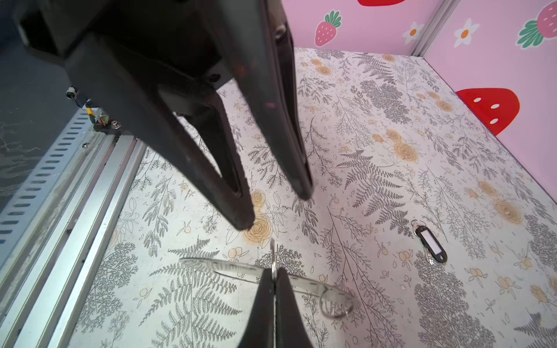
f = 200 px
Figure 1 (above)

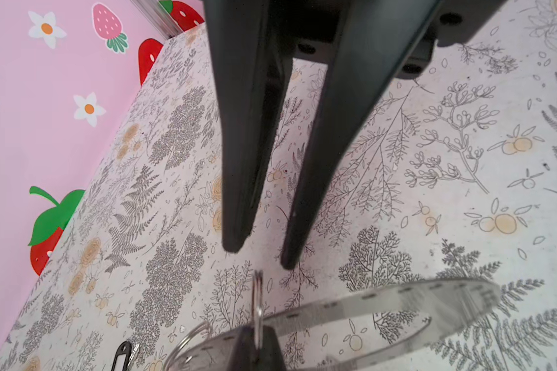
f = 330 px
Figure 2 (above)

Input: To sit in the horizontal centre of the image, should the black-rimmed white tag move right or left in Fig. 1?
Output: Left
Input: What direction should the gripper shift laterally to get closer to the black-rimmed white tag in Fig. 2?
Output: Left
